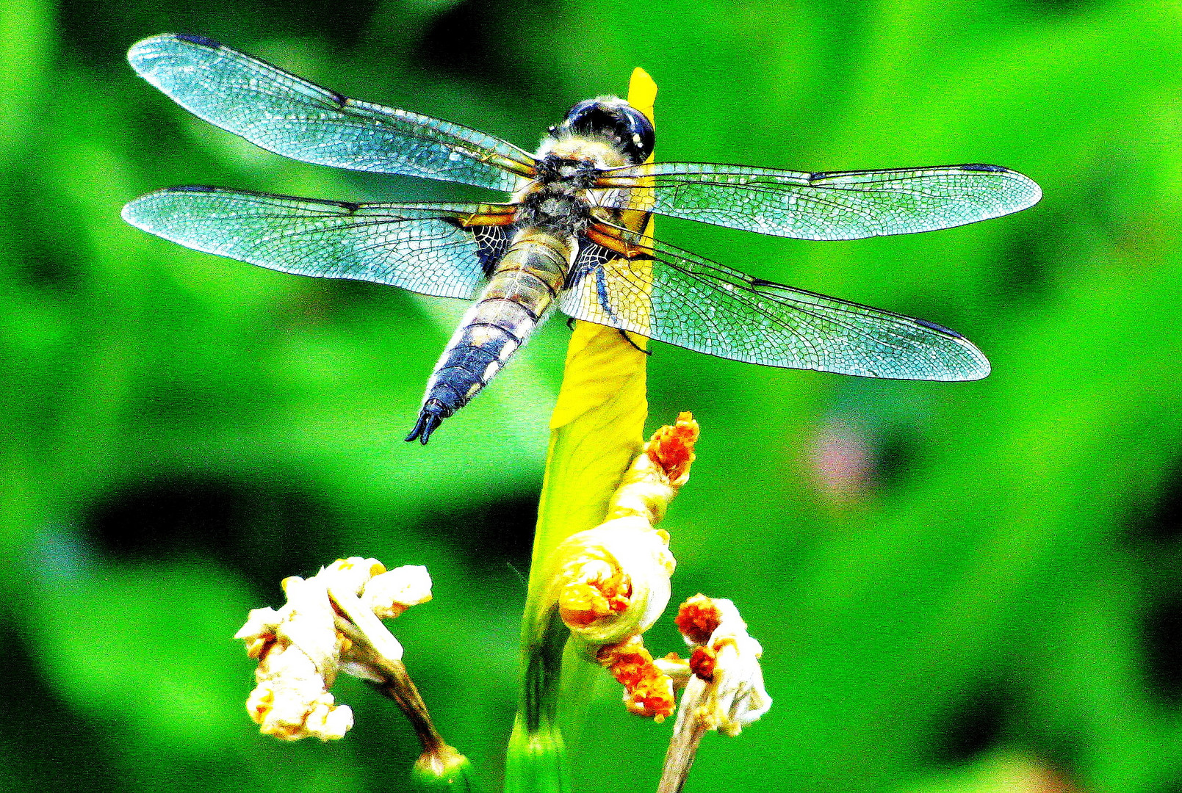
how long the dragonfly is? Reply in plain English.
The estimate for the length of the dragonfly is 8 centimetres.
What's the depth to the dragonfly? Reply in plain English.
Relative to the camera, the dragonfly sits at a depth of 15 centimetres.
